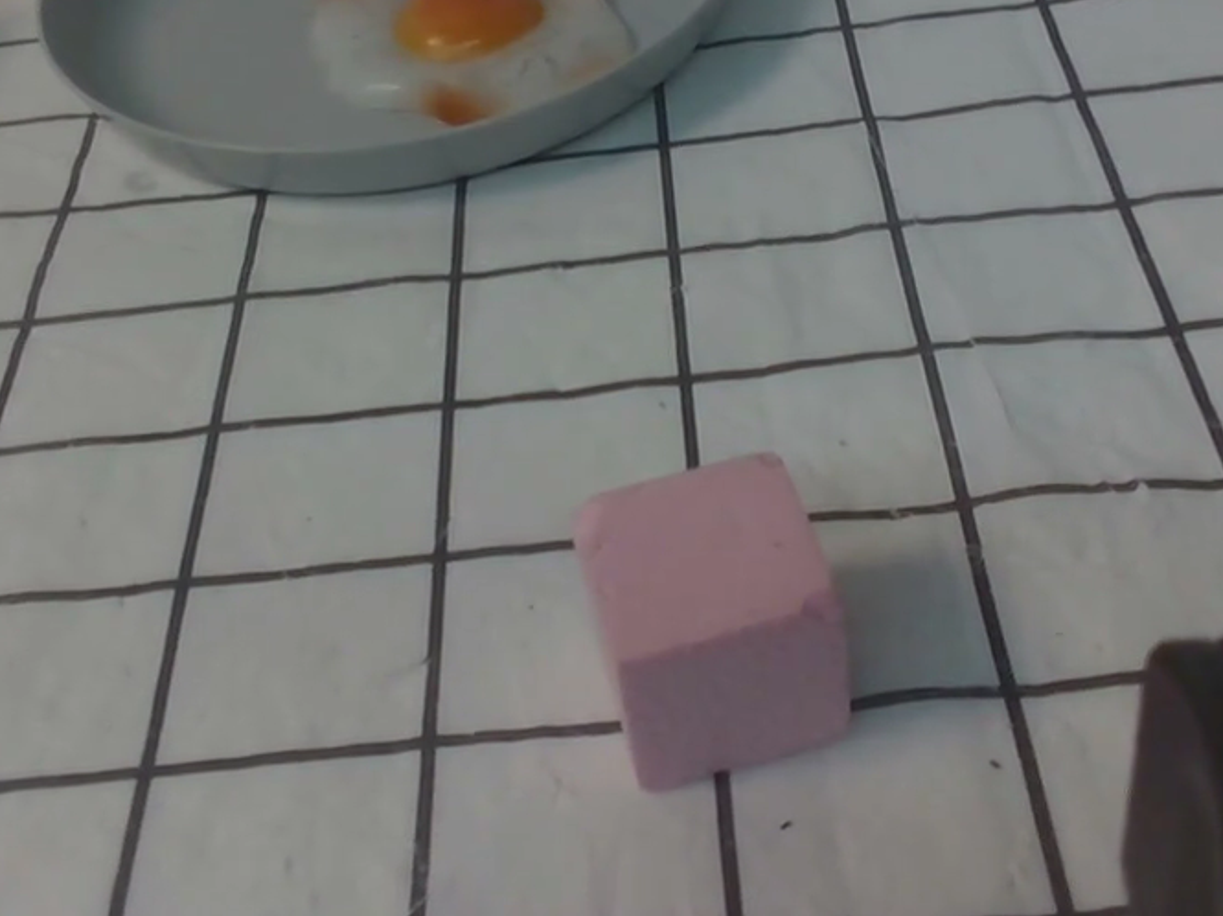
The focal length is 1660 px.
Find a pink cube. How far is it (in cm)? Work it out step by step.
Pixel: (705, 572)
Edges: (681, 472), (756, 763)
Span in the image = sqrt((756 - 681)^2 + (763 - 472)^2) = 301 px
True span: about 4.8 cm
Distance = focal length * true span / span in the image = 1660 * 4.8 / 301 = 26.5 cm
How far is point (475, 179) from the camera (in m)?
0.393
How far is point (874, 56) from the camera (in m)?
0.409
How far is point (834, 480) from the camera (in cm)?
31.1
